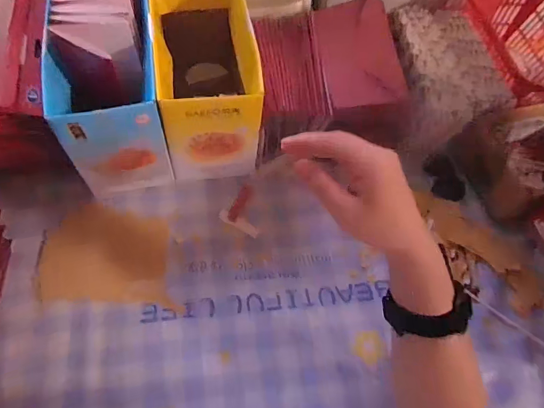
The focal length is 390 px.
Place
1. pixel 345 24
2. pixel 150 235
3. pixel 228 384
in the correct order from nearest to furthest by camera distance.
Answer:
pixel 228 384
pixel 150 235
pixel 345 24

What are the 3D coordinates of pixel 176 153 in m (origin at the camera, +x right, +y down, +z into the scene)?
(-0.117, -0.062, 0.469)

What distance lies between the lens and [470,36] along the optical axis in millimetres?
599

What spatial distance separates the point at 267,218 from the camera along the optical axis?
0.519 metres

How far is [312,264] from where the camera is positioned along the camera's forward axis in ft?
1.639

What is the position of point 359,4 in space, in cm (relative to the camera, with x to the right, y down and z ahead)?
(11.9, -27.8, 56.3)

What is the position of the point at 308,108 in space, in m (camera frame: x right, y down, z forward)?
(0.045, -0.122, 0.508)

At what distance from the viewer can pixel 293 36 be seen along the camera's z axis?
0.545 meters

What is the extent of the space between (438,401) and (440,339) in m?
0.050

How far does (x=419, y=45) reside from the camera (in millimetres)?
573

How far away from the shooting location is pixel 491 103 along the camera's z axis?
1.780 feet

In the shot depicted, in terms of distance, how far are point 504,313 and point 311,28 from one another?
0.441 m

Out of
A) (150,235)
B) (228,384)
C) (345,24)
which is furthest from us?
(345,24)

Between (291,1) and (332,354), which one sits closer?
(332,354)

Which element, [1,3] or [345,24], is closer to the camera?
[1,3]

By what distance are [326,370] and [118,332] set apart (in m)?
0.242

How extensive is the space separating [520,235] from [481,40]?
0.283 metres

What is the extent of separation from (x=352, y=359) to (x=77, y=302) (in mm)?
328

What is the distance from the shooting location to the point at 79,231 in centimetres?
48.8

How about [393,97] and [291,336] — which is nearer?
[291,336]

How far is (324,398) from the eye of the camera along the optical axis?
1.403 feet

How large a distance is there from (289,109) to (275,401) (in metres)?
0.347

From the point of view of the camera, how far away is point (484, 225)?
53.6cm
